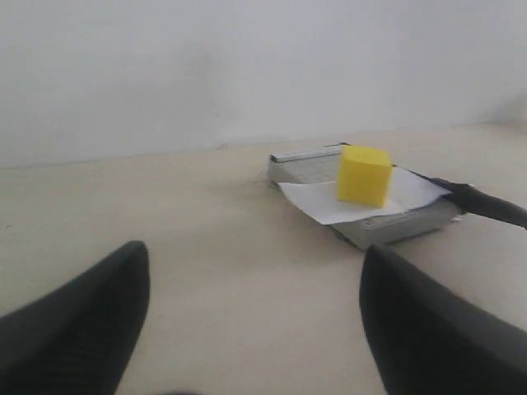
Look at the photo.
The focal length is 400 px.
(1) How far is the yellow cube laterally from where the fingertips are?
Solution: right by 147 millimetres
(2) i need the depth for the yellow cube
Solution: 523 millimetres
